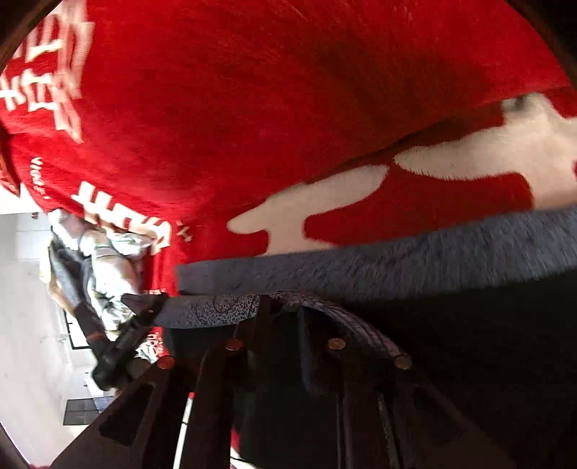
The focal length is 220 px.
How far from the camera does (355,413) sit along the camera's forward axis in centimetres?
4.4

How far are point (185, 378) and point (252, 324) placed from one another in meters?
0.04

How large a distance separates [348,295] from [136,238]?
541 mm

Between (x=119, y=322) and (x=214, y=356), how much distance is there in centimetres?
67.2

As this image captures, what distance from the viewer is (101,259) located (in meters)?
0.47

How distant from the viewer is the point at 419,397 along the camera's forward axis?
4.8 cm

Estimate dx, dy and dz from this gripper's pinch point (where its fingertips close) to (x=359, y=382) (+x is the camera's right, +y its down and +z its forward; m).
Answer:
(0.022, 0.006, -0.074)

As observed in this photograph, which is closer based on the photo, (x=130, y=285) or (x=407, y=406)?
(x=407, y=406)

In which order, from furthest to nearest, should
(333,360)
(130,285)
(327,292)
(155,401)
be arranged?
(130,285) > (327,292) > (333,360) > (155,401)

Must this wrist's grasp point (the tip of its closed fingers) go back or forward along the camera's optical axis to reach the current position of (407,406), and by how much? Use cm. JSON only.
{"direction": "back", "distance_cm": 8.4}

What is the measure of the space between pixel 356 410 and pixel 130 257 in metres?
0.65

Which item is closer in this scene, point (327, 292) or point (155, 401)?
point (155, 401)

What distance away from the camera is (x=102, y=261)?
0.47 m

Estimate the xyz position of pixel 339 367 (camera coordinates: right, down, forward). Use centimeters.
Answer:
(1.9, 4.2, 6.6)

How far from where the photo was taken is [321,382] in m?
0.06

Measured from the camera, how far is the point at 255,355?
0.07 metres

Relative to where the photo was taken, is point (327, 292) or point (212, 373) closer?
point (212, 373)

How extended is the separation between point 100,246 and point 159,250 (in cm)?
23.6

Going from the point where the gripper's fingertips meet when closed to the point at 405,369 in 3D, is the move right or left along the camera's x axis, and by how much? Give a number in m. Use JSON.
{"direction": "right", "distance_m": 0.040}

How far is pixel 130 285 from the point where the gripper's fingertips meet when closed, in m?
0.58

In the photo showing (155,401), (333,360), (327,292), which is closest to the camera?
(155,401)

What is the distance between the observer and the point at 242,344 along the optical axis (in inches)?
3.01

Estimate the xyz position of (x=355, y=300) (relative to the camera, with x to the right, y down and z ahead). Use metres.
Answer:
(0.037, 0.029, 0.110)

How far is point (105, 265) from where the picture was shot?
0.47 meters

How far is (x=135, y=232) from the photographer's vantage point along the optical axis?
1.468 feet

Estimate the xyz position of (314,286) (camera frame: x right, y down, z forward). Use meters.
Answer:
(0.017, 0.024, 0.128)
